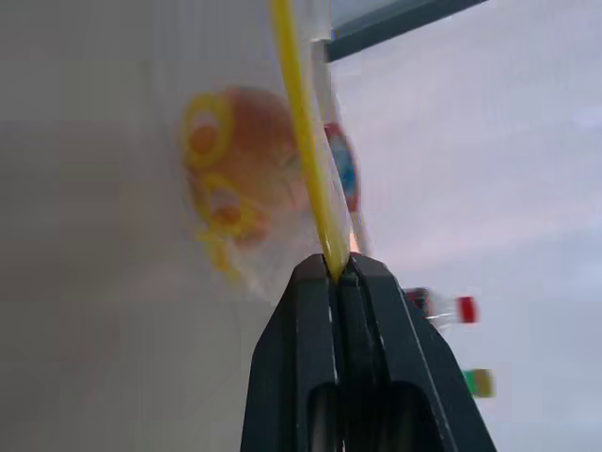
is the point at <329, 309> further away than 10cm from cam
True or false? False.
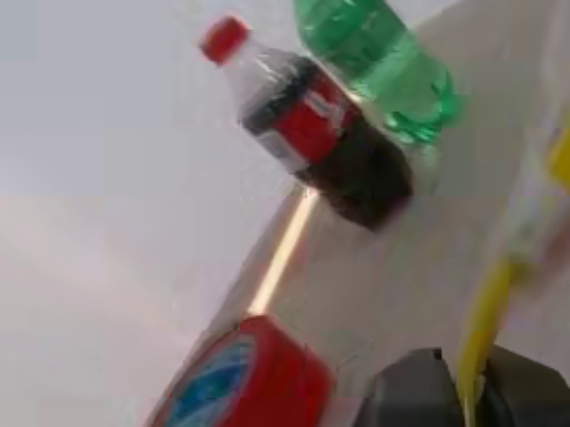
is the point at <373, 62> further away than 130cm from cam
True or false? False.
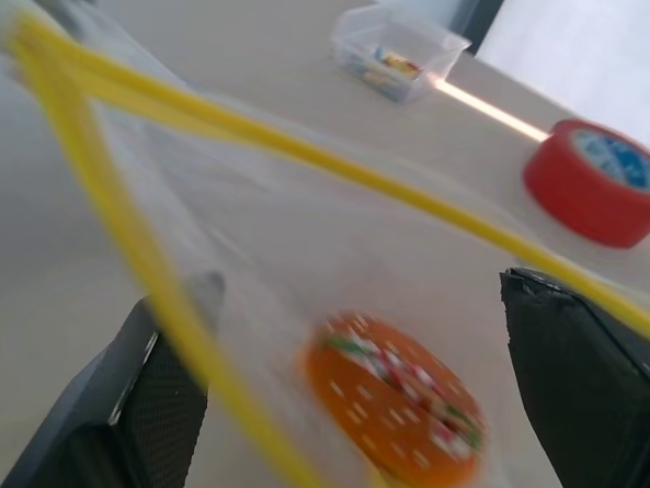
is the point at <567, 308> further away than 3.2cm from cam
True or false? True.
